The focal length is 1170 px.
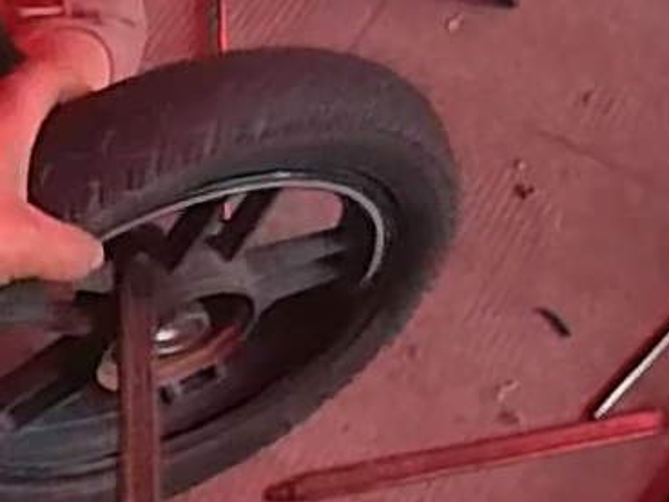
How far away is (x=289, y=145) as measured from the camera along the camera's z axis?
547 millimetres

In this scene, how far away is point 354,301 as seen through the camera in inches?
29.57

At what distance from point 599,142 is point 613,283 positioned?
0.116 metres

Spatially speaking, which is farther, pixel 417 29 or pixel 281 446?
pixel 417 29

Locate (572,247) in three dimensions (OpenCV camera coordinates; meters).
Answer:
(0.174, -0.003, 0.851)

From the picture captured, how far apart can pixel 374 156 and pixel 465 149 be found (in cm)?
29.6

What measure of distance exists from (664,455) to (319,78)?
1.328 ft

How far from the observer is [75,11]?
87.4 centimetres

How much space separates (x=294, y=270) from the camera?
2.346 ft

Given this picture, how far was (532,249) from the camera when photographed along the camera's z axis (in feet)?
2.791

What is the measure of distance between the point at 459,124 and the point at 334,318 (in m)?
0.219

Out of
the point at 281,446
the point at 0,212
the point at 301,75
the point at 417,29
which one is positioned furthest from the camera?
the point at 417,29

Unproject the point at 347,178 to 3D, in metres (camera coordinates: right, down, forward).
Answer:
(0.007, -0.038, 0.616)

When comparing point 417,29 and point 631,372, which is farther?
point 417,29

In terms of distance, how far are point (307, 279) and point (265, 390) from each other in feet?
0.284

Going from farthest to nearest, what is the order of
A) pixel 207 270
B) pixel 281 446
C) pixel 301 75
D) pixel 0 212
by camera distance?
1. pixel 281 446
2. pixel 207 270
3. pixel 301 75
4. pixel 0 212

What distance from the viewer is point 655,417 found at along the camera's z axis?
80.1 cm

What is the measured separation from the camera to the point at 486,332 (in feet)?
2.735

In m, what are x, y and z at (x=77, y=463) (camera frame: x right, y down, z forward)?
(-0.159, 0.131, 0.747)

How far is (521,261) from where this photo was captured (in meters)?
0.849

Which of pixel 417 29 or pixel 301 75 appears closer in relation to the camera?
pixel 301 75

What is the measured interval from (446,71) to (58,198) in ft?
1.566

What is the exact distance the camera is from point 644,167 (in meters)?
0.875
